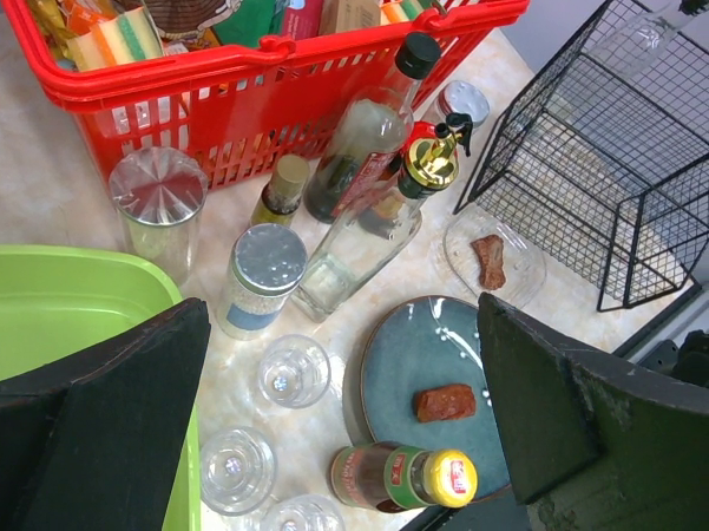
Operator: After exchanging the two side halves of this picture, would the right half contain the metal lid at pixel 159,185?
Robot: yes
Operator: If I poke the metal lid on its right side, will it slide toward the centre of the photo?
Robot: no
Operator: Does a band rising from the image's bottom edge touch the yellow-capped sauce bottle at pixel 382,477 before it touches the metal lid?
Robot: yes
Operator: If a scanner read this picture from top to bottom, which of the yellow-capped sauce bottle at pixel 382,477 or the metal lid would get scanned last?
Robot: the yellow-capped sauce bottle
